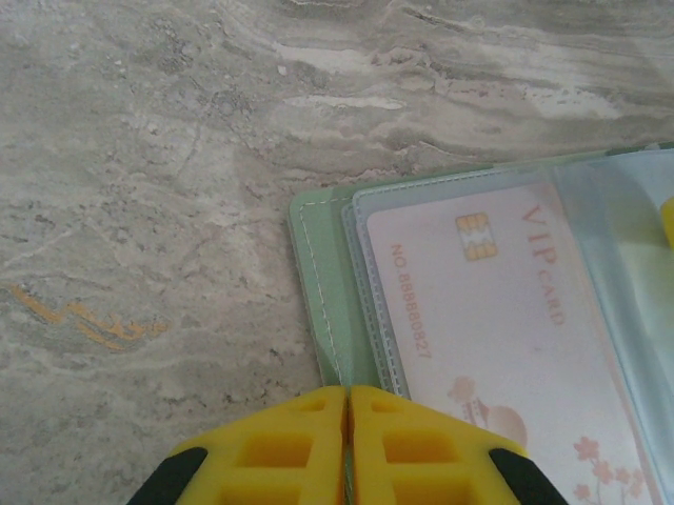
| the spot at <575, 314> distance from lens | 107 mm. |
| the spot at <437, 74> camera depth | 123 mm. |
| depth to the spot at <561, 218> | 116 mm. |
| lens-to-spot at <517, 305> distance | 104 mm. |
